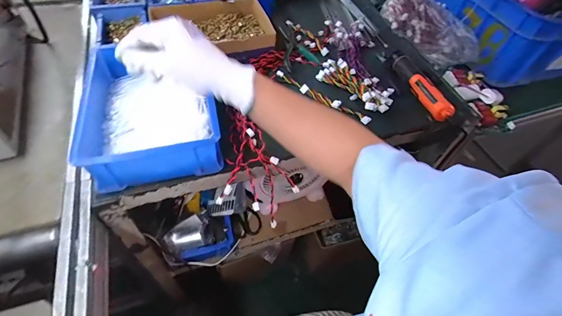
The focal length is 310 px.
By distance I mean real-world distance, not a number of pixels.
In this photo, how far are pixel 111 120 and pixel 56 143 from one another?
0.12 m

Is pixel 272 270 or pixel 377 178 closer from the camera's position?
pixel 377 178

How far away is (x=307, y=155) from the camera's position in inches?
15.78

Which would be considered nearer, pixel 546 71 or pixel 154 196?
pixel 154 196

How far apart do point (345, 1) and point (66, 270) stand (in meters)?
0.89

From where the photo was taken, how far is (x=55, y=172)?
20.35 inches

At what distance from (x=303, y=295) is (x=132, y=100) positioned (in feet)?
3.02

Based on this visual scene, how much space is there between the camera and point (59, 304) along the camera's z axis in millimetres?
398

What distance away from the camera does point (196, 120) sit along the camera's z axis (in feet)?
1.77

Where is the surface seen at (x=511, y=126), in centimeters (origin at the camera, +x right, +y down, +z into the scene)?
(60.2, -8.2, 80.4)

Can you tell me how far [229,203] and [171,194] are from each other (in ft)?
1.06

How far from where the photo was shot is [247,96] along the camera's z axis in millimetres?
358

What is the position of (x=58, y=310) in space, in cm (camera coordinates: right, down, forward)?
(-28.5, 19.5, 39.4)

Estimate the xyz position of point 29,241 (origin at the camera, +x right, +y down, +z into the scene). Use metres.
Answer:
(-0.378, 0.126, 0.463)

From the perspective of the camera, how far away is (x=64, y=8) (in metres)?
0.88

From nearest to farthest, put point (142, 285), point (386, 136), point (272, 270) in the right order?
1. point (386, 136)
2. point (142, 285)
3. point (272, 270)

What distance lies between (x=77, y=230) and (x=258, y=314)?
0.83 meters

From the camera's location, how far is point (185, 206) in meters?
0.86

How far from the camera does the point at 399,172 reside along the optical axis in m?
0.30

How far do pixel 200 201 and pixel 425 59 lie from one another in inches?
28.53

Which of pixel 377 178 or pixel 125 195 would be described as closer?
pixel 377 178

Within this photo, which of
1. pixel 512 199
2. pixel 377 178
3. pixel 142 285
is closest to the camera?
pixel 512 199

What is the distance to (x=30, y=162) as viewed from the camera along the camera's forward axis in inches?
20.68
